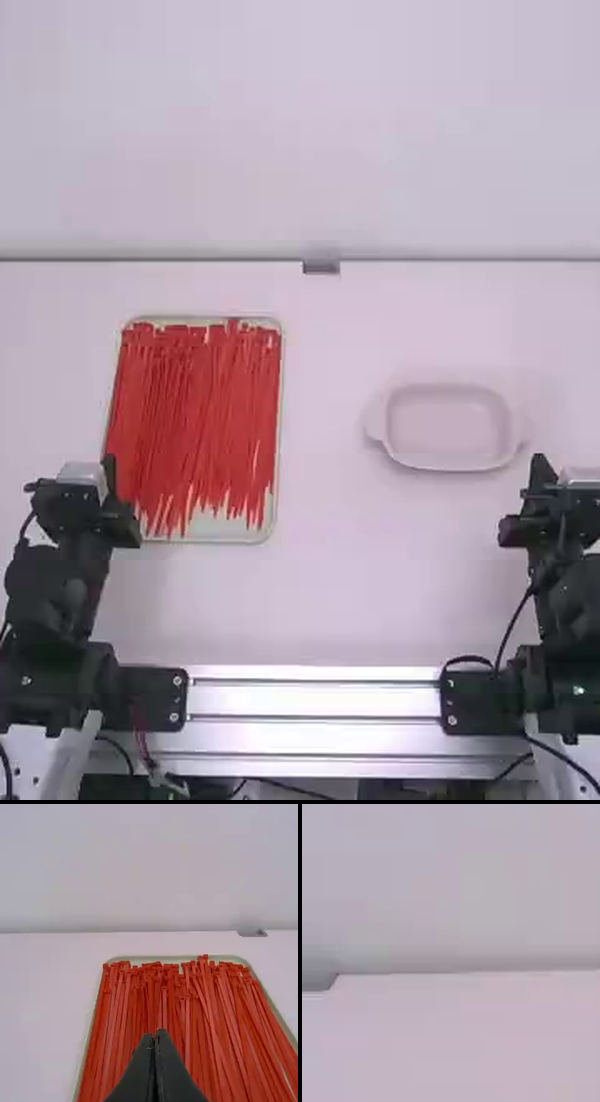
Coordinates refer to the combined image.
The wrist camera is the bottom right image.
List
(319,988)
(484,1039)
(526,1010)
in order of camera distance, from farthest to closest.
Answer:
(319,988)
(526,1010)
(484,1039)

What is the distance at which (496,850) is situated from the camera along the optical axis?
1.802 ft

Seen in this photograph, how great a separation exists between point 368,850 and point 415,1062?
22.2 cm

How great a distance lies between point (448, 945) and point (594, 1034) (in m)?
0.199

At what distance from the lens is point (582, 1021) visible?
48.1 centimetres

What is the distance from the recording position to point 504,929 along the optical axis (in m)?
0.583

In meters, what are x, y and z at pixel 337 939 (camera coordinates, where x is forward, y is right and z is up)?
(0.614, -0.115, 0.013)

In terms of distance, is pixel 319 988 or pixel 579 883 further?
pixel 319 988

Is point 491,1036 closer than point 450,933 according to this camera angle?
Yes

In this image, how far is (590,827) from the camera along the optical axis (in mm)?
526

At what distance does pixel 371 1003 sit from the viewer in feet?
1.798

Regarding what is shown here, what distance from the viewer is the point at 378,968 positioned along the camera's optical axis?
24.47 inches

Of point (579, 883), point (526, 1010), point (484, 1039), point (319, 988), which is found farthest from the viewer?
point (319, 988)

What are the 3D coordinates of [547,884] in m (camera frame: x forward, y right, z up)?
(0.556, 0.096, 0.067)

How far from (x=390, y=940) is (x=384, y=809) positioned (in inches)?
5.25

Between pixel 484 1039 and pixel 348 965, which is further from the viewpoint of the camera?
pixel 348 965

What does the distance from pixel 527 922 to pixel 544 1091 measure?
217mm

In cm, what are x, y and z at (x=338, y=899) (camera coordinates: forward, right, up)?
(59.5, -10.9, 5.2)

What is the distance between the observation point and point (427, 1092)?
421mm

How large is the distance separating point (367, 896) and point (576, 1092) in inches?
11.87

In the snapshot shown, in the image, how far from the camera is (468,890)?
57.1 cm

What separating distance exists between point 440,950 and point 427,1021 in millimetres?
113

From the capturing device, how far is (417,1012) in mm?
525
